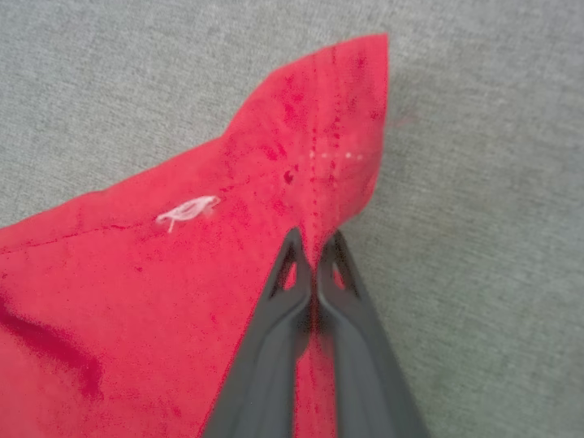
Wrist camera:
Q1. Between the point at (267, 2) and the point at (514, 140), which is further from where the shot was taken?
(A) the point at (267, 2)
(B) the point at (514, 140)
A1. (A)

Q2. Between the point at (8, 31) and the point at (187, 36), which is further from where the shot was taken?
(A) the point at (8, 31)
(B) the point at (187, 36)
A2. (A)

Q3. How far is the point at (26, 150) from me, looking through this camera?
(A) 86mm
(B) 180mm
A3. (B)

Q4. How distant is the point at (6, 322) from the point at (514, 140)?
(A) 406mm
(B) 222mm
A4. (B)

Q5. Give the 3D distance separating the point at (187, 36) and the point at (267, 2).
(A) 21mm
(B) 36mm
A5. (B)

Q6. Range to the point at (125, 69)?
(A) 370mm
(B) 169mm
(C) 250mm
(D) 114mm
A6. (B)

Q7. Check whether the distance from the camera to the point at (6, 322) exceeds 76mm.
(A) No
(B) Yes
A7. (B)

